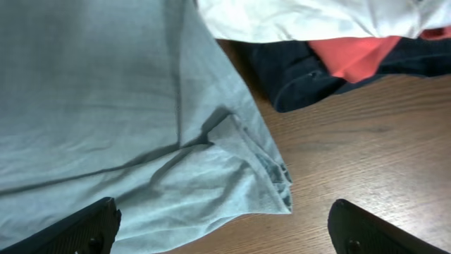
Follow the gripper's pointing line: does it get within 4 centimeters of the cloth at (134, 127)? Answer in JSON.
=> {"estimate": false}
How far is the cloth at (134, 127) in front of your fingers, counting only the direction they point, in centimetres? Answer in JSON.
=> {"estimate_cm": 12.4}
